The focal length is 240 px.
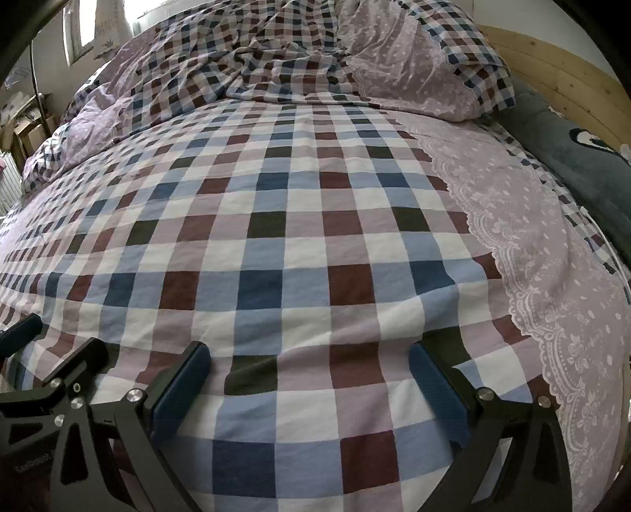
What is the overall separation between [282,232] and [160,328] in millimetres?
92

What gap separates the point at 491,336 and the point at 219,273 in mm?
155

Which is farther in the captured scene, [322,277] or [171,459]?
[322,277]

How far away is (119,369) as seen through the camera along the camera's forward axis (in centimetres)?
9.2

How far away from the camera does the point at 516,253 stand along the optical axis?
0.438 ft

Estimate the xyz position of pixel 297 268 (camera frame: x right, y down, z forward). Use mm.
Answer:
(-7, -3, 134)

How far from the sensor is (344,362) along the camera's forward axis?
0.10 metres

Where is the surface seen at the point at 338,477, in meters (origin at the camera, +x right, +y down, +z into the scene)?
(0.010, 0.078, 0.068)

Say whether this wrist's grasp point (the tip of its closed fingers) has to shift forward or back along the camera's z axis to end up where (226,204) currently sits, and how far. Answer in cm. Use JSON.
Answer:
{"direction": "forward", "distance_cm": 3.5}

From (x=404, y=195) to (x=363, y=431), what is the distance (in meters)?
0.16

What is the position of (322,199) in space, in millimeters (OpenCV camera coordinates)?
(8, -53, 168)

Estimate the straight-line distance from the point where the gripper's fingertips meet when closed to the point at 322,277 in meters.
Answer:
0.04

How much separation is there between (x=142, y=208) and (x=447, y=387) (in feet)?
0.77

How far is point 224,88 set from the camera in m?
0.36

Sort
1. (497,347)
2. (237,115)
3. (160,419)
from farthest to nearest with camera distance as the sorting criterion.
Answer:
1. (237,115)
2. (497,347)
3. (160,419)

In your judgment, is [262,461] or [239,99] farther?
[239,99]

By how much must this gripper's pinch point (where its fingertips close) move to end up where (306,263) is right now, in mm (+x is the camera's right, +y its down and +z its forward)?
(-4, -42, 7)

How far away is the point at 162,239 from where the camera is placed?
5.70 inches

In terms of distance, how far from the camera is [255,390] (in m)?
0.10

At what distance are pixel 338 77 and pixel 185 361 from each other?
514mm

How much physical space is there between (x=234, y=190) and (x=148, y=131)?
0.35m

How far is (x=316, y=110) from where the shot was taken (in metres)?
0.30

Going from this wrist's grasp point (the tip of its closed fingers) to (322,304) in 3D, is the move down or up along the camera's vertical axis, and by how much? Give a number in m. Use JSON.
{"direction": "up", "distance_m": 0.021}

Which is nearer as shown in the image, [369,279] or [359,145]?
[369,279]

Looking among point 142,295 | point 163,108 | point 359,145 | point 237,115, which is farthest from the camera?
point 163,108

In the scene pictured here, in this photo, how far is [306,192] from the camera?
0.17 m

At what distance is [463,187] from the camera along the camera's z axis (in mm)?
184
